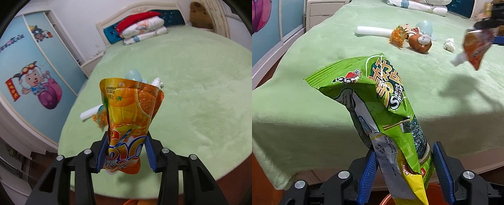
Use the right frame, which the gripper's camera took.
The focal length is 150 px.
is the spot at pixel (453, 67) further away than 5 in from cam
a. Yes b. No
a
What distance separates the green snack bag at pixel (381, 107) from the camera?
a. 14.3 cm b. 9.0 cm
b
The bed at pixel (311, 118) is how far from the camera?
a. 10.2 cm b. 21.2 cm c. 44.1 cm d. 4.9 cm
b
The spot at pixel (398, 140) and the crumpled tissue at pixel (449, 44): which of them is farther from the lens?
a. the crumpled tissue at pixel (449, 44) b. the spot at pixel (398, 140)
a
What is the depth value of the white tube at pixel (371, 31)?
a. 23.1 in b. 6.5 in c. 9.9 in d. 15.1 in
d
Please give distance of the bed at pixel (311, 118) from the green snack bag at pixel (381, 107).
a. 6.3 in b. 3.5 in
a
